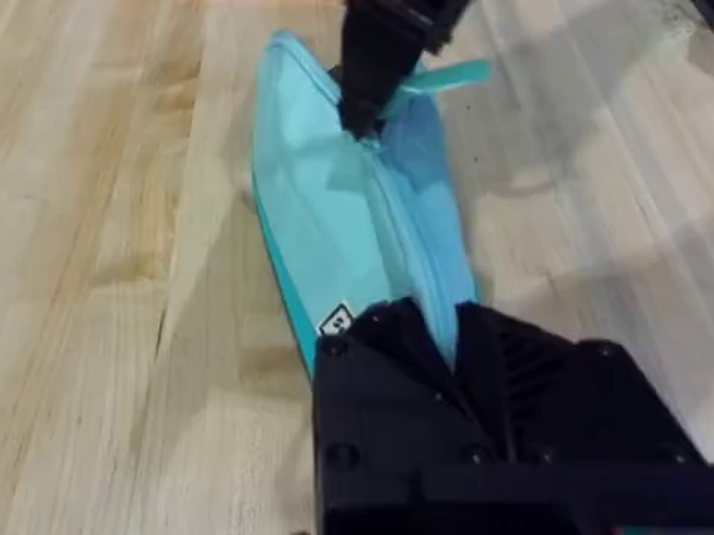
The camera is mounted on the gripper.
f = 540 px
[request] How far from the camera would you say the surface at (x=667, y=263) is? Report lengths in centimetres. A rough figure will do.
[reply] Roughly 31 cm.
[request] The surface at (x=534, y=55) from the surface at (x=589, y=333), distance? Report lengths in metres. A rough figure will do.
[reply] Roughly 0.23 m.
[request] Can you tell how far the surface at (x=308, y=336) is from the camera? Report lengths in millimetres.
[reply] Roughly 230 mm.
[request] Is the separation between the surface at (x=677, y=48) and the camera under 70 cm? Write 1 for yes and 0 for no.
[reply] 1
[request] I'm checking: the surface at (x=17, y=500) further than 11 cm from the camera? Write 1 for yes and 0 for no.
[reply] 1
